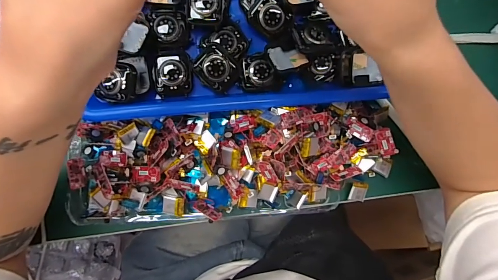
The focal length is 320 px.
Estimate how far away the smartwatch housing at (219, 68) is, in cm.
30.2
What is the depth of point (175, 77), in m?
0.301
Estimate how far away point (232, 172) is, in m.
0.282
